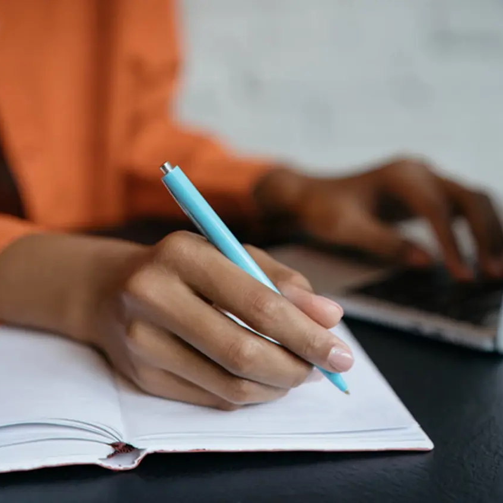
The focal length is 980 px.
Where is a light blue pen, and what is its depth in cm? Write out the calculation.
Position in the image: (222, 239)
Opposite edges: (164, 164), (347, 393)
Size in the image = √((347 − 164)² + (393 − 164)²) = 293 px
Real size ≈ 13.0 cm
Depth = focal length × real size / size in the image = 980 × 13.0 / 293 = 43.5 cm
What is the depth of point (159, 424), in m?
0.44
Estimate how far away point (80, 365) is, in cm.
48.5
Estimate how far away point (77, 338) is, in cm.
50.8
